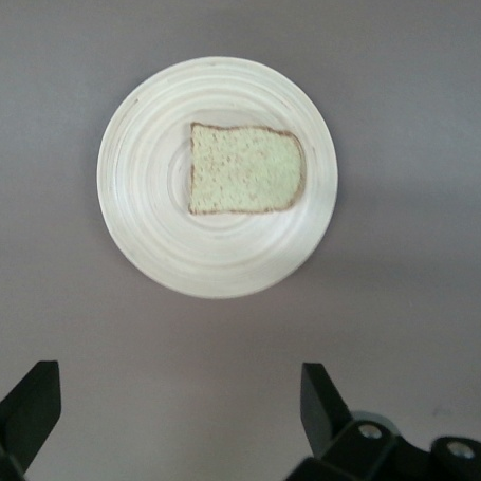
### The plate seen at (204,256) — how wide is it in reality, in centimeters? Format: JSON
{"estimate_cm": 30.0}

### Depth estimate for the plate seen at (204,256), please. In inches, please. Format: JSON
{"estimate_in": 21.9}

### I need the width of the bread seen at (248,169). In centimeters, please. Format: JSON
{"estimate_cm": 14.1}

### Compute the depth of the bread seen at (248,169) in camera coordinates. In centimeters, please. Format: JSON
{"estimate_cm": 51.5}

